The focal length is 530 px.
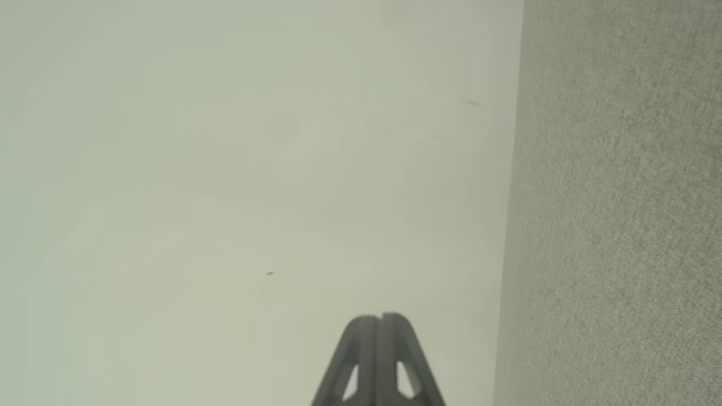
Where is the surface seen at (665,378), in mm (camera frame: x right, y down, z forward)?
(126, 71, 201)

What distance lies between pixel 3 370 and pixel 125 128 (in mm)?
262

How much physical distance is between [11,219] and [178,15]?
22.1 centimetres

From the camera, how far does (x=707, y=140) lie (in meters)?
0.179

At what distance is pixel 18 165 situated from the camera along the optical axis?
46.9cm

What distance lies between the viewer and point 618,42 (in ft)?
0.803

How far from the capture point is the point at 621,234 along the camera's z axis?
24.0cm

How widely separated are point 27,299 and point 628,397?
496 mm

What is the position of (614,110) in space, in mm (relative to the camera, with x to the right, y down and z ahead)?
(116, -42, 248)

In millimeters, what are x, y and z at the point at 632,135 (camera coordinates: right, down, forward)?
(117, -29, 231)

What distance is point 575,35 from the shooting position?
0.967 ft

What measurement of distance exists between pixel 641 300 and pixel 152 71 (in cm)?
41.0

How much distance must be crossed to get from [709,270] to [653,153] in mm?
58

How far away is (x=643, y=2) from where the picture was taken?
22.2 cm

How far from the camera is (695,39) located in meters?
0.187

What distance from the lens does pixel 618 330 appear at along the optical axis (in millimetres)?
243

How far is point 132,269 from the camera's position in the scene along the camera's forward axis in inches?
19.27

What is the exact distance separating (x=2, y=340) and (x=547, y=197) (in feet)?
1.613
